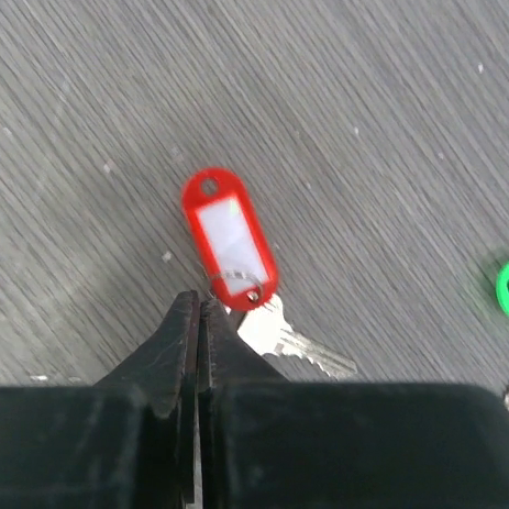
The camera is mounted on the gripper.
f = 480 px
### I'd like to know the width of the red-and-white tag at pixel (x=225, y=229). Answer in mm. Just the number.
21

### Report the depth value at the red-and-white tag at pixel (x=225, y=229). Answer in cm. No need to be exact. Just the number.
15

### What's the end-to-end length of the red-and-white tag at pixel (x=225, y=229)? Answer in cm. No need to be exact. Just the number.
5

